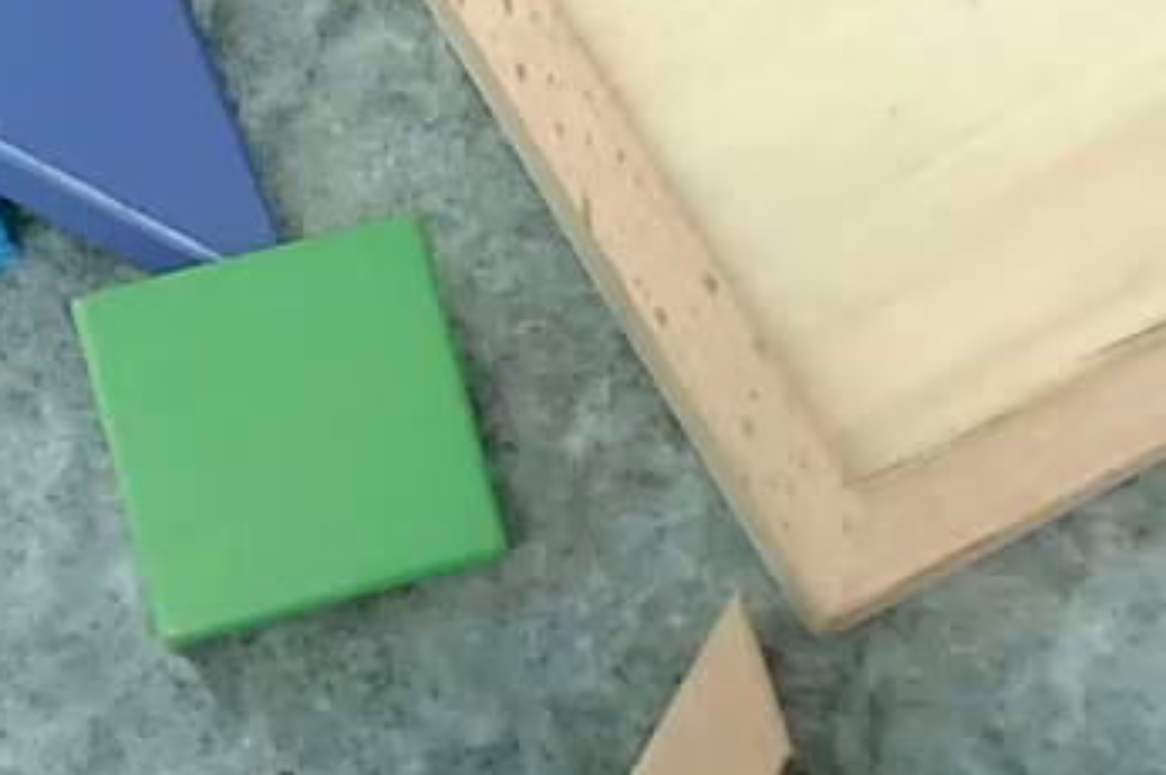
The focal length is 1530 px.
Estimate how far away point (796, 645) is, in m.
0.142
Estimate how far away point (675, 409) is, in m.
0.142
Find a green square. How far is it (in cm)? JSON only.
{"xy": [281, 392], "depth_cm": 13.2}
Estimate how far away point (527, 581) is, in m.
0.145
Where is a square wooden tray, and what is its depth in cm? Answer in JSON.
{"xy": [978, 156], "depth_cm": 14.7}
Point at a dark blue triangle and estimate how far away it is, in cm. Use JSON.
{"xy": [65, 89], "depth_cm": 14.5}
